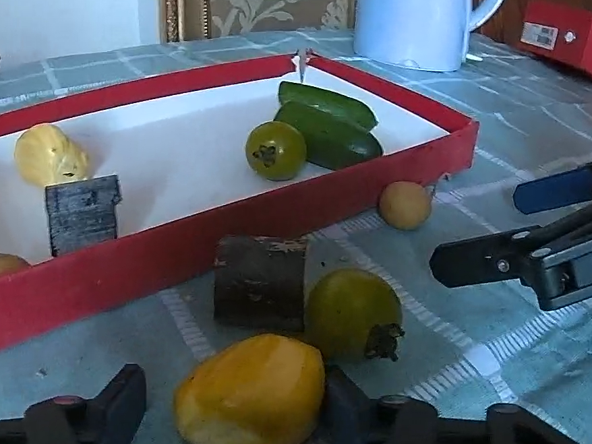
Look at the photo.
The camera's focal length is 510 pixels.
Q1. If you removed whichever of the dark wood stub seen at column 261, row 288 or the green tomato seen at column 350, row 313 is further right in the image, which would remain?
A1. the dark wood stub

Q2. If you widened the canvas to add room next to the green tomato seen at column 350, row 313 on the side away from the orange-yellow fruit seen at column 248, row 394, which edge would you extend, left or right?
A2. right

